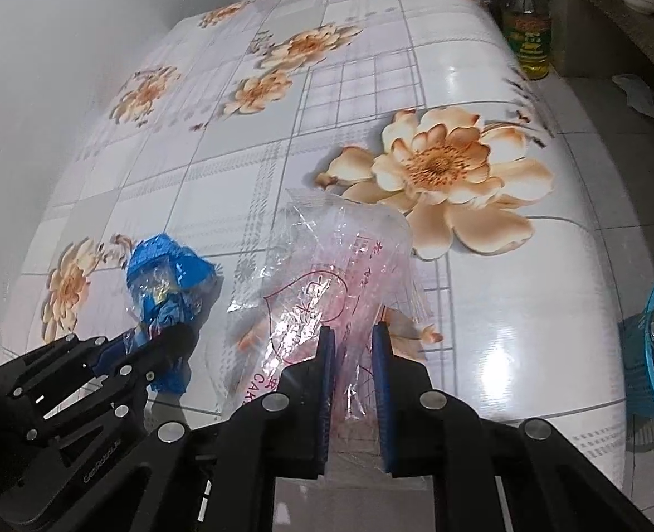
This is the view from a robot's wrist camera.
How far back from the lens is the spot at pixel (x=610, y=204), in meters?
About 0.569 m from the camera.
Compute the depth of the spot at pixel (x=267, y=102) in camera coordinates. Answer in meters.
Depth: 0.282 m.
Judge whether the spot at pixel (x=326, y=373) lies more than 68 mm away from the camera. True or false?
true
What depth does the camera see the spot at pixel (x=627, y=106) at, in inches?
Roughly 24.9 in from the viewpoint.
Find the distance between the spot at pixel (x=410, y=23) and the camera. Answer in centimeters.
The camera is 27.9 cm from the spot at pixel (x=410, y=23).
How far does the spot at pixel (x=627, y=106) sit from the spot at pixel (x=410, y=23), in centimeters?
Approximately 90.8 cm.
